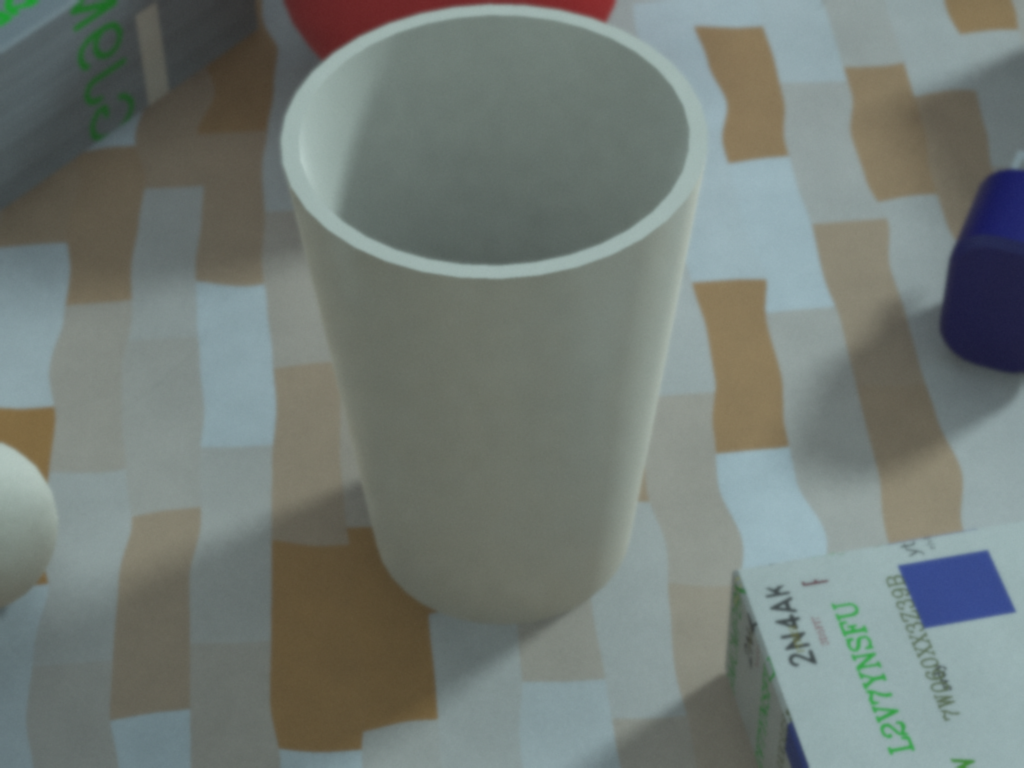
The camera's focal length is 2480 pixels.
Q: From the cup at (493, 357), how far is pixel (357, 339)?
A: Roughly 1.0 inches.
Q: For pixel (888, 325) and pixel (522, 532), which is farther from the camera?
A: Pixel (888, 325) is more distant.
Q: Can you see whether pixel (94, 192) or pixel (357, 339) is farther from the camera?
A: Pixel (94, 192) sits farther back.
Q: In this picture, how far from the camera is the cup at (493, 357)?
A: 15.8 inches or so.
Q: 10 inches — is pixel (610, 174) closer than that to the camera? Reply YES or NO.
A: NO
